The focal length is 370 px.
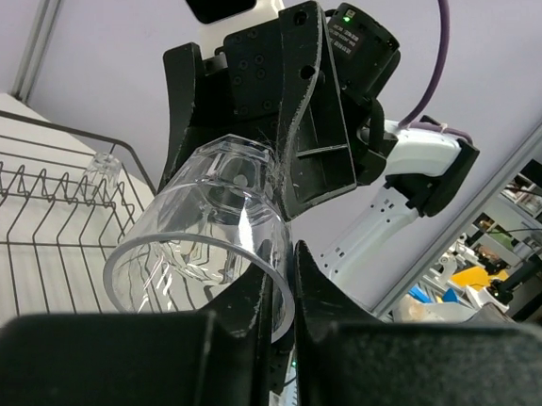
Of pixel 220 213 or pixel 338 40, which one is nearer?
pixel 220 213

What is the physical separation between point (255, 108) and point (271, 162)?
0.072 m

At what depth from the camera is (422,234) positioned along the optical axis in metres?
0.845

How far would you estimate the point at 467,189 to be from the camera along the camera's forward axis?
0.791 meters

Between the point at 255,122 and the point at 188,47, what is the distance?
0.181 feet

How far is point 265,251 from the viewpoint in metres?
0.109

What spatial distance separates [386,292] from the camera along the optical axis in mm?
908

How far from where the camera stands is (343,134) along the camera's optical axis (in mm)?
192

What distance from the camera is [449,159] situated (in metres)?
0.481

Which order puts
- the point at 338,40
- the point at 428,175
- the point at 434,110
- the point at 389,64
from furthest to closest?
the point at 434,110, the point at 428,175, the point at 389,64, the point at 338,40

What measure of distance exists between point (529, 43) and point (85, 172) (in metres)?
0.854

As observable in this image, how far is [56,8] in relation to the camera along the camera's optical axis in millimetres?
819

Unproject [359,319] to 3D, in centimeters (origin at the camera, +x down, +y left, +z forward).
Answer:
(2.3, -1.7, 7.2)

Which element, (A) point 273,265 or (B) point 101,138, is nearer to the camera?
(A) point 273,265

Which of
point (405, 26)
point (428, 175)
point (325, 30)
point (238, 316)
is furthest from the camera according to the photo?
point (405, 26)

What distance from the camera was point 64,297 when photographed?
0.487 meters

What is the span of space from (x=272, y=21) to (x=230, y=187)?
12.3 centimetres

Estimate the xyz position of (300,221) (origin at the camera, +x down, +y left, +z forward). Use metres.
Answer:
(0.045, -0.071, 0.888)

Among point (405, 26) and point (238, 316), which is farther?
point (405, 26)

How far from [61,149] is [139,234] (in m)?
0.747

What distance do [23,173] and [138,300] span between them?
60.8 centimetres

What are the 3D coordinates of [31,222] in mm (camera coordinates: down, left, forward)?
(30, 358, 561)

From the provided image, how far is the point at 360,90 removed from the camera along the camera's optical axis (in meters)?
0.276
